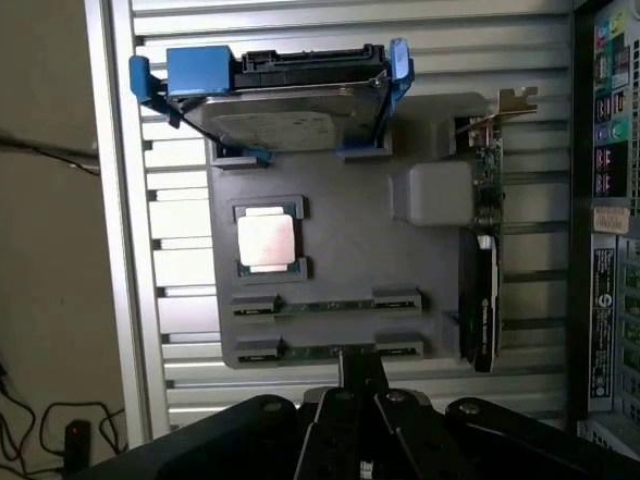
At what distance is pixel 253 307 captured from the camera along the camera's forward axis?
0.322 m

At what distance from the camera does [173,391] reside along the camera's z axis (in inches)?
14.25

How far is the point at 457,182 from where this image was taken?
0.194 meters

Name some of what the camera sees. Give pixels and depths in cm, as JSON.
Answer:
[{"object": "ram", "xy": [325, 306], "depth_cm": 33.5}]

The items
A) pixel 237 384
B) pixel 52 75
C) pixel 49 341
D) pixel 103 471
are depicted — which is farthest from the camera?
pixel 49 341

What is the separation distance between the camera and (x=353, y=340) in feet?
1.124

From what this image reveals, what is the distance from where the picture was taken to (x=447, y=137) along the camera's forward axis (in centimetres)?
29.5

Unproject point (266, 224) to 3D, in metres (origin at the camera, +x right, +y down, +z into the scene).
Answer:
(-0.040, -0.011, 0.325)

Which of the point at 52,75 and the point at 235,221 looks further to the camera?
the point at 52,75

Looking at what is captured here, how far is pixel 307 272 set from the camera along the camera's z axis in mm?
339

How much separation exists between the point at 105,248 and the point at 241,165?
106.3cm

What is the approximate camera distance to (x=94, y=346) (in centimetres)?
125.6

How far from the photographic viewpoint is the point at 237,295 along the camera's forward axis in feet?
1.124

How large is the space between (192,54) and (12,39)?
1.363 m

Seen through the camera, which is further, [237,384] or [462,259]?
[237,384]

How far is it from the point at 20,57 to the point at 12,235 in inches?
19.55

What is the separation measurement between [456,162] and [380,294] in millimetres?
155

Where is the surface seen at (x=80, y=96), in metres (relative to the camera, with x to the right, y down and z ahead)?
(-0.660, -0.395, 1.186)
